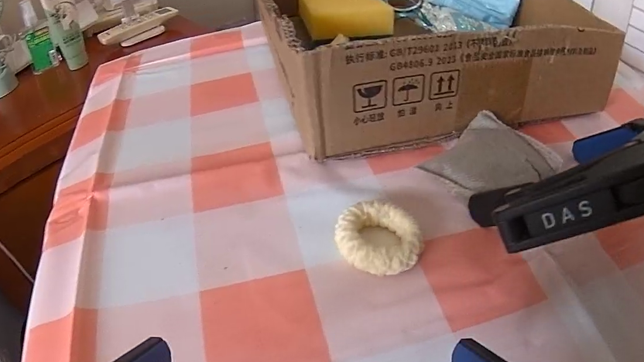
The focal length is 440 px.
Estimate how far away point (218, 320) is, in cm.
20.0
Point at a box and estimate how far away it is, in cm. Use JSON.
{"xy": [411, 87], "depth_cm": 23.8}
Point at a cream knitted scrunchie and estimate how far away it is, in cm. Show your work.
Position in the image: (376, 259)
Endpoints: (338, 218), (417, 257)
Apparent span = sqrt((417 - 338)**2 + (257 - 218)**2) = 88 px
Actual span ~ 4.4 cm
Depth = focal length * actual span / apparent span = 440 * 4.4 / 88 = 22.0 cm
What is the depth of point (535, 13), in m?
0.330
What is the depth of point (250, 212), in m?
0.245
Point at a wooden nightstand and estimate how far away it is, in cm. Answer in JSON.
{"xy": [9, 145], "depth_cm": 44.0}
